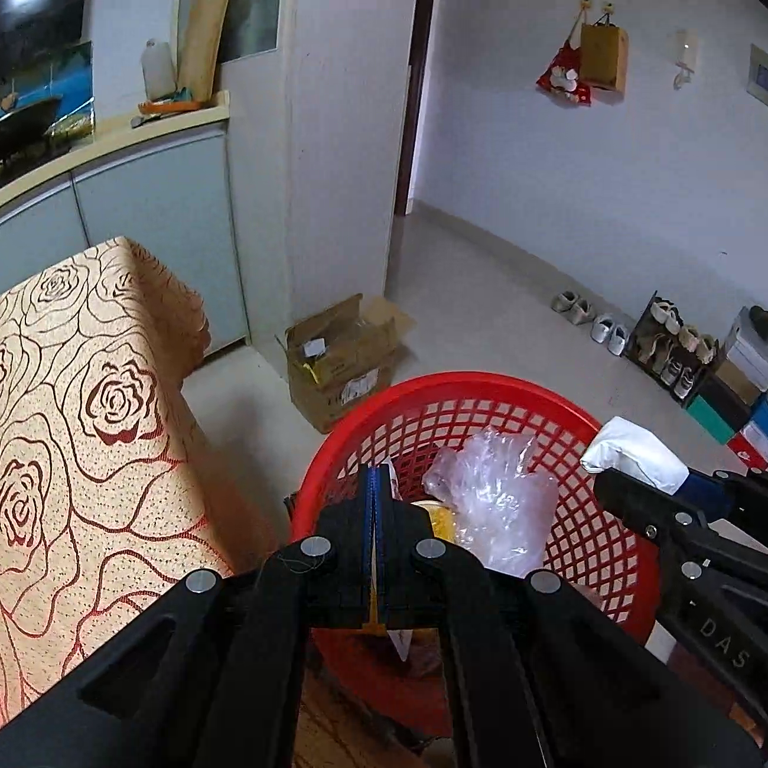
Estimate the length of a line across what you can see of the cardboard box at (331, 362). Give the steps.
True span ~ 37.0 cm
Opposite edges: (290, 394), (400, 310)
Span in pixels = sqrt((400 - 290)**2 + (394 - 310)**2) = 138 px
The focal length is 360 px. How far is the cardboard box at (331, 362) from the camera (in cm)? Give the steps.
Depth = focal length * true span / span in pixels = 360 * 37.0 / 138 = 96.5 cm
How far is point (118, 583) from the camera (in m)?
0.112
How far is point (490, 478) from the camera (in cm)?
20.4
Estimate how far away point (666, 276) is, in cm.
117.6
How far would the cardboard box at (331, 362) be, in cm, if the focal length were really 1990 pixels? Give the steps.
Depth = focal length * true span / span in pixels = 1990 * 37.0 / 138 = 533.6 cm
